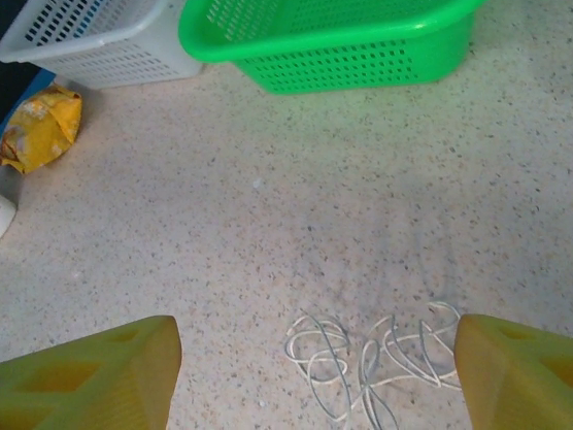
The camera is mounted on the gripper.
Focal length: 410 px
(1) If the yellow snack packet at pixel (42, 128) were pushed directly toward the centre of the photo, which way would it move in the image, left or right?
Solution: right
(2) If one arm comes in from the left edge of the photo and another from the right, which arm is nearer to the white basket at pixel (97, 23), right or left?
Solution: left
